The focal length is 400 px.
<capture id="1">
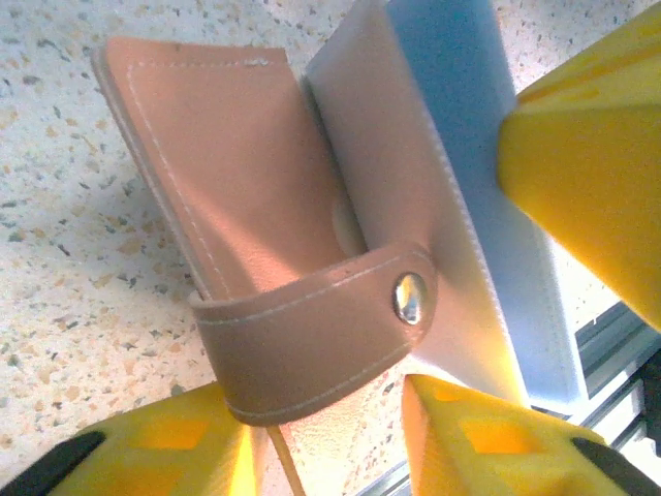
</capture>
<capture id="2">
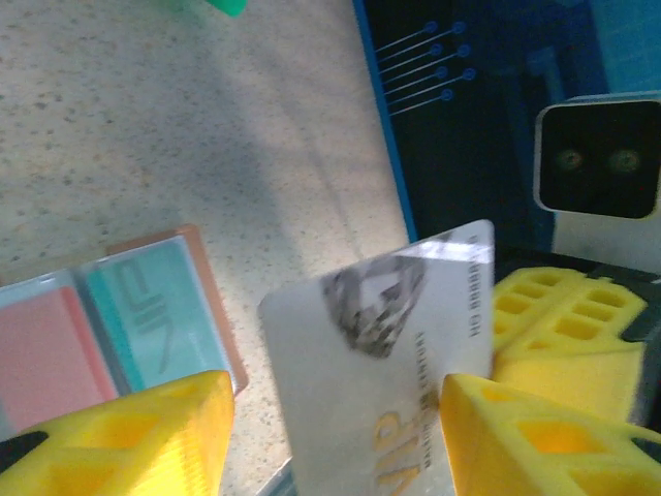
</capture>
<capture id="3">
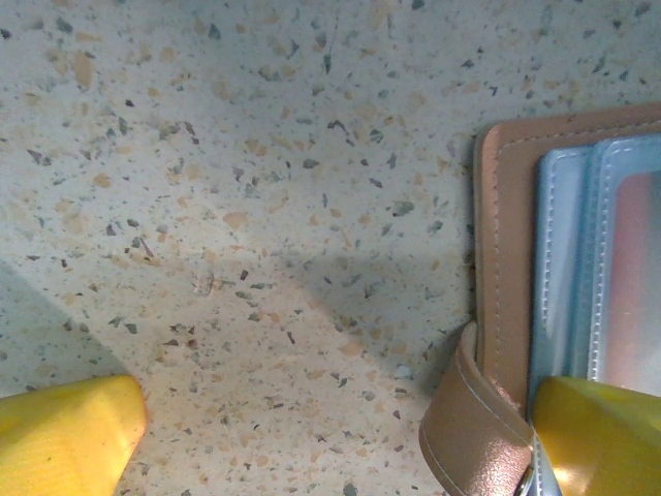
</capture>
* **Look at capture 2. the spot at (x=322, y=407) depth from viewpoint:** 7.6 cm.
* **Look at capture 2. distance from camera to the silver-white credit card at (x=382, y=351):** 8.0 cm.
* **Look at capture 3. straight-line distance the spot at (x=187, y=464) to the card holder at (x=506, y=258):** 8.8 cm.
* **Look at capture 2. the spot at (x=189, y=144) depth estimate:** 25.2 cm.
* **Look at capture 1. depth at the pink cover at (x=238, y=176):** 7.8 cm.
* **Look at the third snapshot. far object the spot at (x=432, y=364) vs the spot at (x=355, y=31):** The spot at (x=432, y=364).
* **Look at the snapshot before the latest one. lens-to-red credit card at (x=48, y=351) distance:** 15.1 cm.
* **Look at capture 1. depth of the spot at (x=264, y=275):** 8.0 cm.
